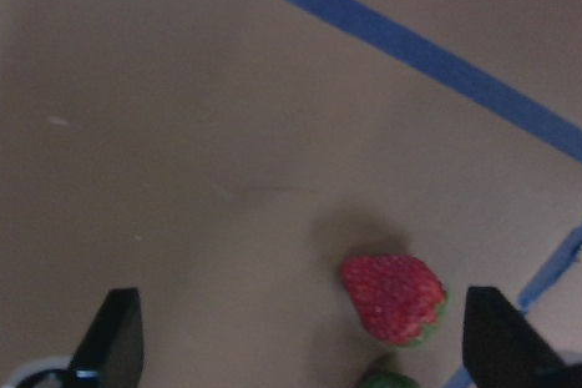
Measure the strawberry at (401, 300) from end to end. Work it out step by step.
Real size ~ 3.1 cm
Opposite edges: (352, 300), (445, 300)
Size in pixels = 445 - 352 = 93 px
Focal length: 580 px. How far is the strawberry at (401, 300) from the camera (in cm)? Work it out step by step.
Depth = focal length * real size / size in pixels = 580 * 3.1 / 93 = 19.3 cm
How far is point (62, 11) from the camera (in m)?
0.179
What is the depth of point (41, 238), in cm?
20.6
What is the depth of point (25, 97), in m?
0.188
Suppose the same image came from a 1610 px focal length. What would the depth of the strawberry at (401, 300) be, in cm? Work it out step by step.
Depth = focal length * real size / size in pixels = 1610 * 3.1 / 93 = 53.7 cm
